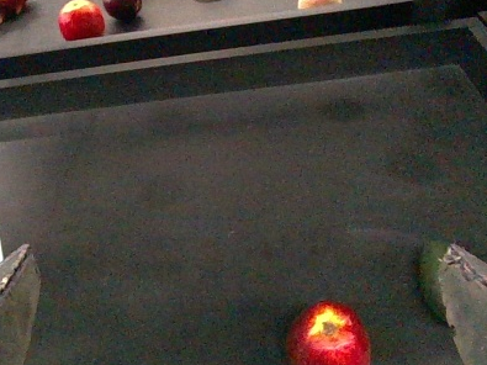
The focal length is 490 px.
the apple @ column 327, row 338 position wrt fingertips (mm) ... right 113 / down 292 / forward 214
